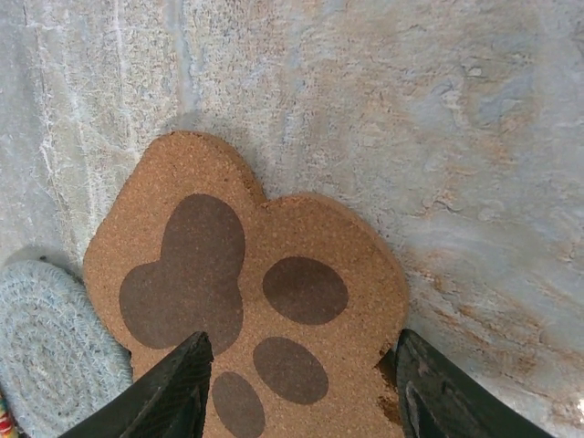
Across and up/down, how far is the paw coaster @ (246,291) from where the TCP is pointing (mm)?
=> Centering the claw on the paw coaster @ (246,291) means moving it 17 mm left and 7 mm up.
How far does the paw coaster @ (246,291) lie from the point of view of this shot (mm)?
=> The depth of the paw coaster @ (246,291) is 107 mm.
